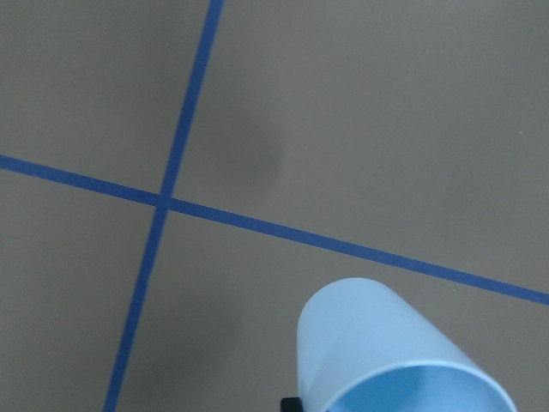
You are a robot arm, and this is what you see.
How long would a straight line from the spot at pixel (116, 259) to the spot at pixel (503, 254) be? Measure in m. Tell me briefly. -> They're about 0.328 m apart.
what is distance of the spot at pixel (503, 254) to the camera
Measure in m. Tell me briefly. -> Roughly 0.347 m from the viewpoint.
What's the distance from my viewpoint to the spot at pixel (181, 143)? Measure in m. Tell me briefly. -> Looks like 0.311 m.
